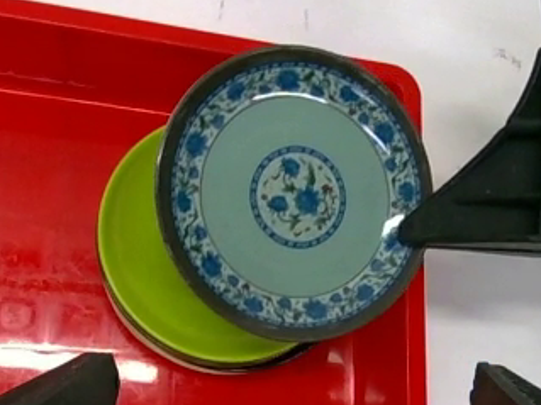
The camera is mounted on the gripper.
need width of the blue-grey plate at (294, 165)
135 millimetres
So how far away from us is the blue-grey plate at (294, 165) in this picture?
356 millimetres
